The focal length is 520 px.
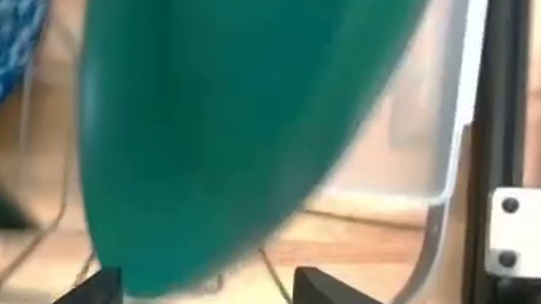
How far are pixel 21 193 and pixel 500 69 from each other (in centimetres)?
28.7

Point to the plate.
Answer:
[250, 94]

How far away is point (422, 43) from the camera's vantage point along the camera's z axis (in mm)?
331

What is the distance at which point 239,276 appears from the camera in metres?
0.306

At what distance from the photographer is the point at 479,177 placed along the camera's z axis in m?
0.326

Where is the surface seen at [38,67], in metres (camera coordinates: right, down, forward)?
(-0.136, -0.050, 0.292)

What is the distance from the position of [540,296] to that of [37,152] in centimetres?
28.5

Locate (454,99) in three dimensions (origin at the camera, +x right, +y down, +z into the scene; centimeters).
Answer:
(10.5, -3.0, 33.1)

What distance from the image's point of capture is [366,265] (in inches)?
12.62

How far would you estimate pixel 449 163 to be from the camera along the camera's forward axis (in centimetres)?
33.2

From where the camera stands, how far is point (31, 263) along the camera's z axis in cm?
28.4

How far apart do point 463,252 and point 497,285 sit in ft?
0.090

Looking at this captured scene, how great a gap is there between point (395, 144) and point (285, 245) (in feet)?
0.291

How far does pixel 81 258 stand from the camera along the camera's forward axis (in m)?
0.290

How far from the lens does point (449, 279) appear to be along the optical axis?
329 millimetres
